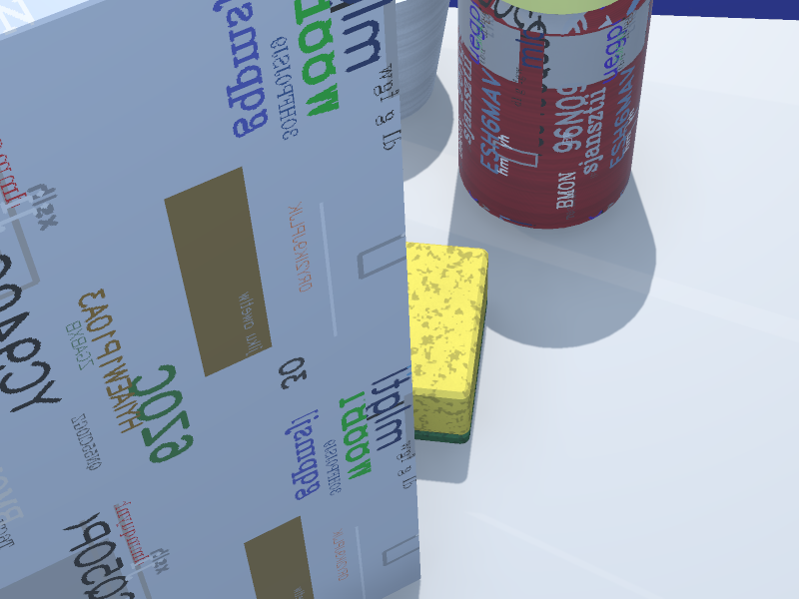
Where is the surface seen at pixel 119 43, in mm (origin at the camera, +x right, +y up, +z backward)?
(-57, 52, -331)

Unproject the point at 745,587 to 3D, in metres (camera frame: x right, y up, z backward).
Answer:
(0.126, -0.105, -0.590)

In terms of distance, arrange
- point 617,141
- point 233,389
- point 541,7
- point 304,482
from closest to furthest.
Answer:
point 233,389
point 304,482
point 541,7
point 617,141

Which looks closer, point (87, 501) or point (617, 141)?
point (87, 501)

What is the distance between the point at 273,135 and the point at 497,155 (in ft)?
0.950

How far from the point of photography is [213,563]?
1.670ft

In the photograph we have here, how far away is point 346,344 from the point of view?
45.5cm

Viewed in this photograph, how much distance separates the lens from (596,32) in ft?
1.943

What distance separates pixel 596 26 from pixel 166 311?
25.0cm

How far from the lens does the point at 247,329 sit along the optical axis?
1.398ft

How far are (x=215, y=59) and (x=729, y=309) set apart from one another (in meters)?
0.364

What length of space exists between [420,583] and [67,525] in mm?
180

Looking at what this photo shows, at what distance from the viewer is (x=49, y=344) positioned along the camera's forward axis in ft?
1.279

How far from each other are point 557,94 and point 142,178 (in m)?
0.283

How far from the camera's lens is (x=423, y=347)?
61.4 centimetres

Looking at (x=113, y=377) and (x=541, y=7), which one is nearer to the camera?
(x=113, y=377)

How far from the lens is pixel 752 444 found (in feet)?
2.051

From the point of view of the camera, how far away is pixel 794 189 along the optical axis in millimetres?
699

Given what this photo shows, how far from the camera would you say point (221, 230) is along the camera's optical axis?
391mm

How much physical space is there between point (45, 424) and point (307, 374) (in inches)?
3.08

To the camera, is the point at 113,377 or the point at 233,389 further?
the point at 233,389

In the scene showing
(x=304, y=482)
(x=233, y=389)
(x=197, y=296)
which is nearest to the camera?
(x=197, y=296)

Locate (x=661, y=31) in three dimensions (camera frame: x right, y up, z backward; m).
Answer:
(0.122, 0.125, -0.757)
